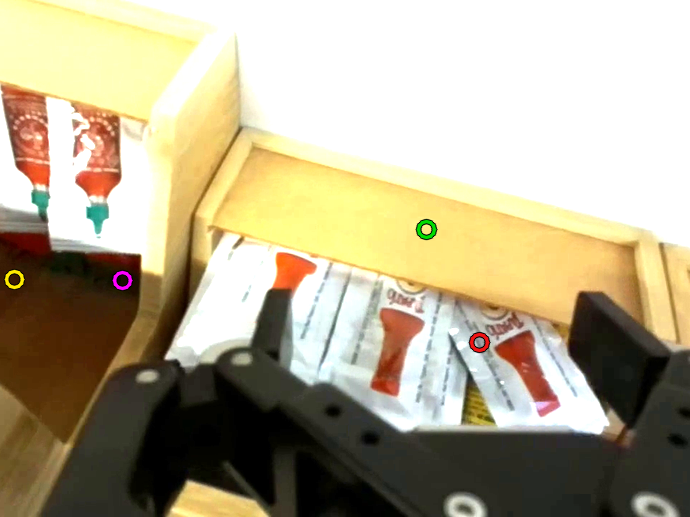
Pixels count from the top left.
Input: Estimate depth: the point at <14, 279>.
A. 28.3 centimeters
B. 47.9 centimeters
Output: A.
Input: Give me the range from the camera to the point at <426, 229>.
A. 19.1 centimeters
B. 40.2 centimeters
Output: A.
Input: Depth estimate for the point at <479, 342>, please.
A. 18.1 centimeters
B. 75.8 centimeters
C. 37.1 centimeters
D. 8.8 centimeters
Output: A.
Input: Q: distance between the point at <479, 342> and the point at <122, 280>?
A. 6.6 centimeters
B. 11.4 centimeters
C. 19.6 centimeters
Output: C.
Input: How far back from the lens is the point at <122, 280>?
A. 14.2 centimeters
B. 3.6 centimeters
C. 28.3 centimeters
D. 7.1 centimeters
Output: C.
